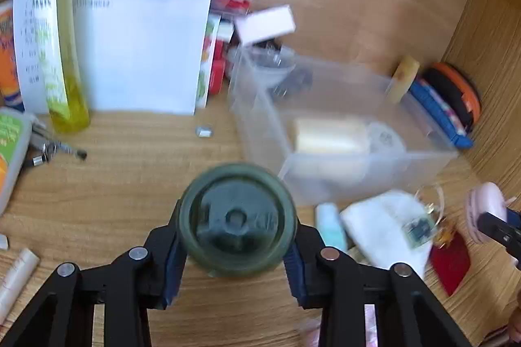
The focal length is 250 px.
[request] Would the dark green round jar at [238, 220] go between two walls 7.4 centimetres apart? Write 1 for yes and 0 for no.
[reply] 1
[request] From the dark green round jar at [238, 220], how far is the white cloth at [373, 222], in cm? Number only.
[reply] 15.3
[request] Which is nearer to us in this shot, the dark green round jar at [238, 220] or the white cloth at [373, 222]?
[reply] dark green round jar
